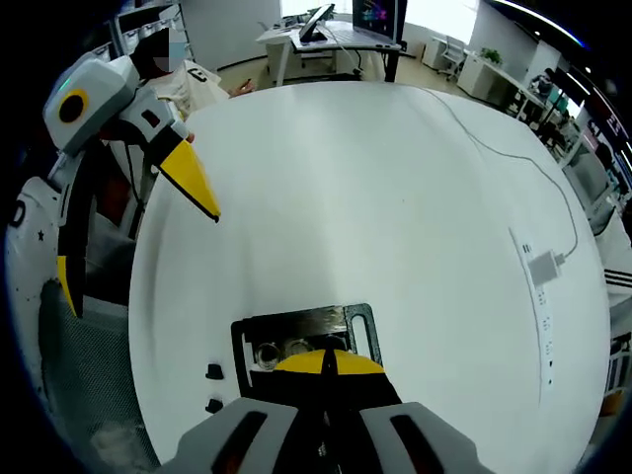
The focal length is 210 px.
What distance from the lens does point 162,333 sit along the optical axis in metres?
0.177

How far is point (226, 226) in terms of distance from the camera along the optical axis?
0.230 metres

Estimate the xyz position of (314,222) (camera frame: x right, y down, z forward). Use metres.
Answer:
(-0.012, -0.030, 0.230)

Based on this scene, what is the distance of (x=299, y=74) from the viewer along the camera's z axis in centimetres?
190.1

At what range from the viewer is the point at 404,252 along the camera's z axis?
0.708 feet

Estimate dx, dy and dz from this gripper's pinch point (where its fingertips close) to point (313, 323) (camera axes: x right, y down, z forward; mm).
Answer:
(-12, -8, 20)

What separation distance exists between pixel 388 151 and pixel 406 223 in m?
0.126

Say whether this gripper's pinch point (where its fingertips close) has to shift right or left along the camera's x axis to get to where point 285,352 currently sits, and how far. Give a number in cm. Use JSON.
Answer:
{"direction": "left", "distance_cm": 3.2}

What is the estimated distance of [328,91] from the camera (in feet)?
1.189

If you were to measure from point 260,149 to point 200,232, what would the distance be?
0.153m

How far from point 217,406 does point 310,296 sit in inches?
6.09

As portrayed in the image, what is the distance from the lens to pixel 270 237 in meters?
0.224

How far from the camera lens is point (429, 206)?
0.239 metres

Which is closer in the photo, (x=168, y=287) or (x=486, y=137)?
(x=168, y=287)

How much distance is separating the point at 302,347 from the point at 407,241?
15.7 cm

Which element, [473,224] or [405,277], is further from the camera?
[473,224]

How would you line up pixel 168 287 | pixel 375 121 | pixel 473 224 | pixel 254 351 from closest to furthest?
pixel 254 351, pixel 168 287, pixel 473 224, pixel 375 121

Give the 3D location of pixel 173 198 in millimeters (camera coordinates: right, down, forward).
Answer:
(-232, -78, 252)

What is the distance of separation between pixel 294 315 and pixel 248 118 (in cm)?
37.2

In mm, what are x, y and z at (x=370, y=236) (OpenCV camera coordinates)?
(49, -14, 223)

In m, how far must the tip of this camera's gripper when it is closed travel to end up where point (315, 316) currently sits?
0.029

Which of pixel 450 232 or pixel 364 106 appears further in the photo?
pixel 364 106

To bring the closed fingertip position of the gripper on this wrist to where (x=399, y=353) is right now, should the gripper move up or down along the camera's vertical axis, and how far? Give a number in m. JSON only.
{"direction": "down", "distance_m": 0.037}

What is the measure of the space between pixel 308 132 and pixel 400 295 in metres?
0.272

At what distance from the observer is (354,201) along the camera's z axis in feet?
0.791

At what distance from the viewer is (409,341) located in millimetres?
179

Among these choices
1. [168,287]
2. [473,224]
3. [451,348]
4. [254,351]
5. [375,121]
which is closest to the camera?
[254,351]
